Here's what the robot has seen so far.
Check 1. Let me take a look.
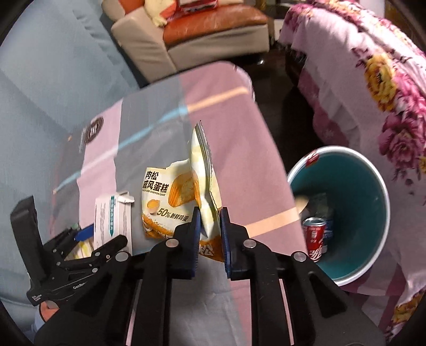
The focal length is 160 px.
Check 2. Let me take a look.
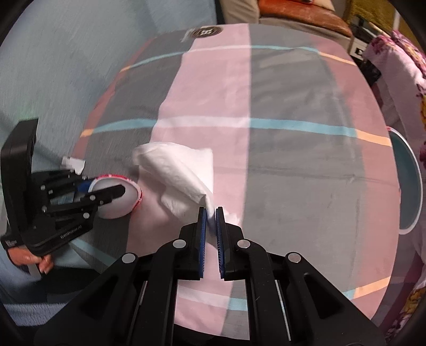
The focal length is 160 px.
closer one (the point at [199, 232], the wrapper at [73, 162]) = the point at [199, 232]
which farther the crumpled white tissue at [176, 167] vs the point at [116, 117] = the point at [116, 117]
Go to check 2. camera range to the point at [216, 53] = 26.3 cm
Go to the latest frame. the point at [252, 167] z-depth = 17.5 cm
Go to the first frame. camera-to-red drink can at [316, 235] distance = 27.2 cm
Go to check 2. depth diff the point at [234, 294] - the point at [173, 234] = -3.5 cm
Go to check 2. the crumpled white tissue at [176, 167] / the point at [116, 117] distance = 22.1 cm
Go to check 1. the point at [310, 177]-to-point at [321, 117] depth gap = 13.5 cm
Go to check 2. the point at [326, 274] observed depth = 11.7 cm
